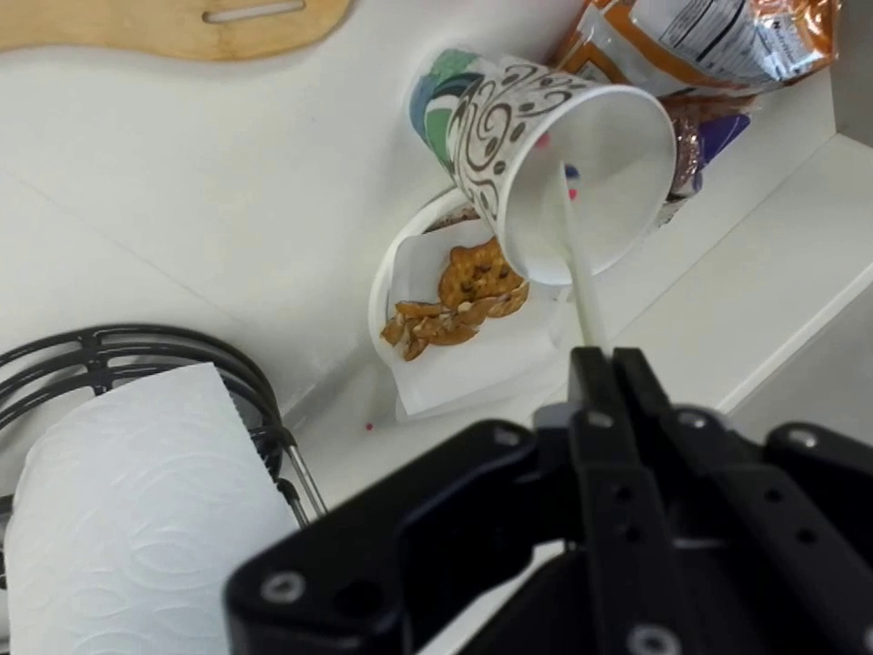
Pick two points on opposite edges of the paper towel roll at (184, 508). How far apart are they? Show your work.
Real size: about 12.1 cm
Endpoints: (12, 508), (292, 508)
Size in the image = 292 - 12 = 280 px
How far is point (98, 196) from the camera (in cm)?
28.3
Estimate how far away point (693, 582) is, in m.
0.088
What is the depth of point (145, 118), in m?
0.274
